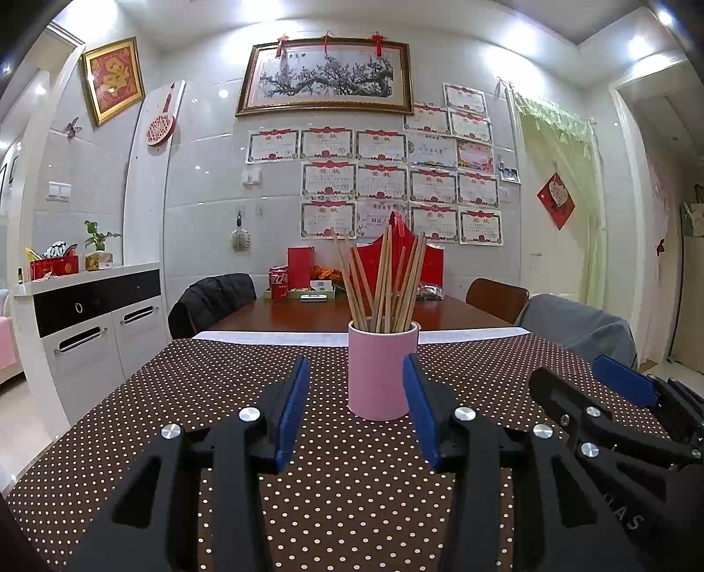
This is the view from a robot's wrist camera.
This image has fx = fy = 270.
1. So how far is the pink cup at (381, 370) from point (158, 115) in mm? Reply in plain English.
Estimated: 1835 mm.
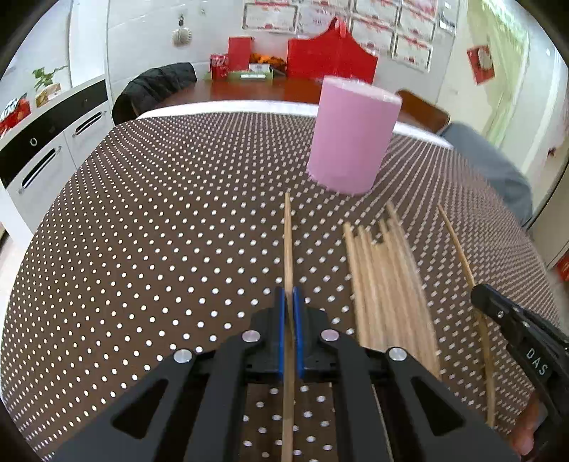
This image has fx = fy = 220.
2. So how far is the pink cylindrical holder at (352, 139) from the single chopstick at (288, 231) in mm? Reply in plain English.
Estimated: 96 mm.
